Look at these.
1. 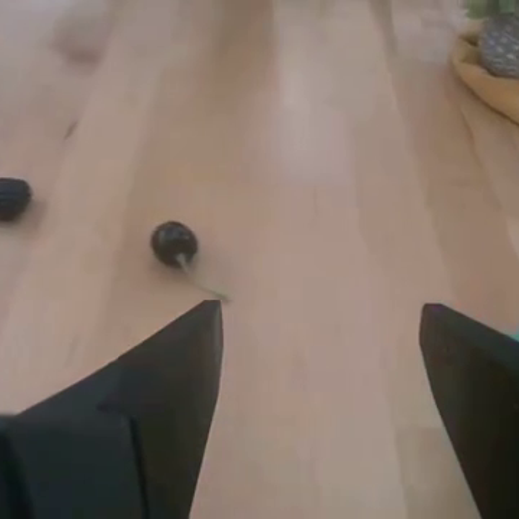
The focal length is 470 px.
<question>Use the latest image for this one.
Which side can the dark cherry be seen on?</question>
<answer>left</answer>
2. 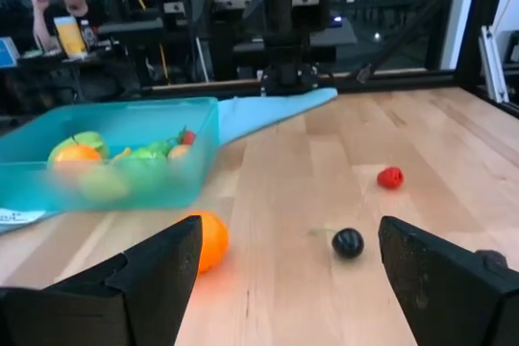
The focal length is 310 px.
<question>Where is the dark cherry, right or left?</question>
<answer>right</answer>
